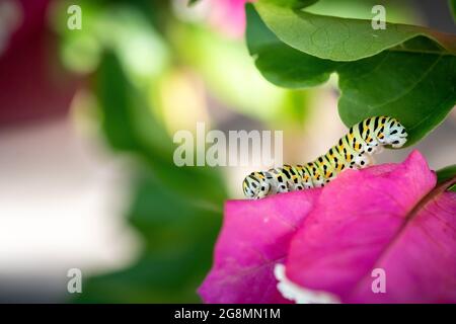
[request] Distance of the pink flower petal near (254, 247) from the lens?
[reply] Roughly 24.0 cm
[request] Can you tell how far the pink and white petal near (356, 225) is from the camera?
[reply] Roughly 23.3 cm
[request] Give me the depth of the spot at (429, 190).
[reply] Roughly 24.7 cm
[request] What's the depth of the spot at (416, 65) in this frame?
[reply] Roughly 26.8 cm
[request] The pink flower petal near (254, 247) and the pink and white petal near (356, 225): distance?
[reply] Roughly 2.1 cm
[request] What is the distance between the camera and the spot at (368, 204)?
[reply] Roughly 23.7 cm
